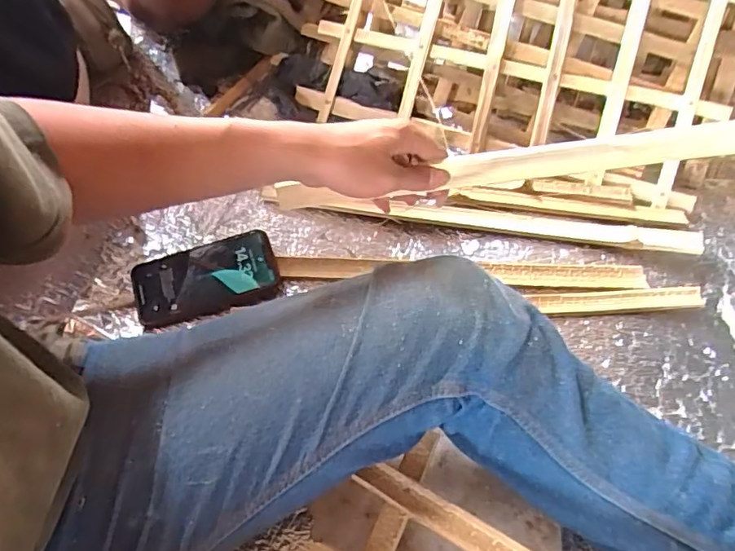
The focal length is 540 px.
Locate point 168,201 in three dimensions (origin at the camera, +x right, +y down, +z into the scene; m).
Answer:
(-0.153, -0.056, 0.410)

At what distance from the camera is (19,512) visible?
0.992 feet

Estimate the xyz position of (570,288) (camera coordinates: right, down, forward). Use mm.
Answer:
(231, 15, 608)

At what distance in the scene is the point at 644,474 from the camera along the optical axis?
0.434 metres

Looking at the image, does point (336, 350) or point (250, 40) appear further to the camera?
point (250, 40)

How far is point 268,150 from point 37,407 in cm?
22.0

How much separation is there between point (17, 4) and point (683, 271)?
29.98 inches

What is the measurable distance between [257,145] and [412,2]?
453 mm

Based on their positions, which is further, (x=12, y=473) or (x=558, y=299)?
(x=558, y=299)

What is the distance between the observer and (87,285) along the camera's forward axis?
60.6cm

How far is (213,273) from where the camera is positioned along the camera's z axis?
0.604 m

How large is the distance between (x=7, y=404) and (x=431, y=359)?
0.274m

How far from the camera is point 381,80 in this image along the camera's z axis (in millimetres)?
697

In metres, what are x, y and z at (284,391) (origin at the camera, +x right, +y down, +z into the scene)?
(-0.062, 0.087, 0.401)

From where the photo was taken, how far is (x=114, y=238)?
0.632 m

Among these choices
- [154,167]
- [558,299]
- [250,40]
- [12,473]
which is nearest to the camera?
[12,473]

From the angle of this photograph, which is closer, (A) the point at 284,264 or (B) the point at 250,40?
(A) the point at 284,264

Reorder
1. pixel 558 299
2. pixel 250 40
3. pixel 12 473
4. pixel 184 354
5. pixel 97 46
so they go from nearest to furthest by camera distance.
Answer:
pixel 12 473 < pixel 184 354 < pixel 558 299 < pixel 97 46 < pixel 250 40

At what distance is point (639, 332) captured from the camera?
0.585 meters

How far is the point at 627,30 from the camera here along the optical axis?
64.5 centimetres

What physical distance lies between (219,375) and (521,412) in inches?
9.61

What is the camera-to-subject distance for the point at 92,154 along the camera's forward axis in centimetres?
36.9

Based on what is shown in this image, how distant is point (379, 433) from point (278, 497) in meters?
0.089
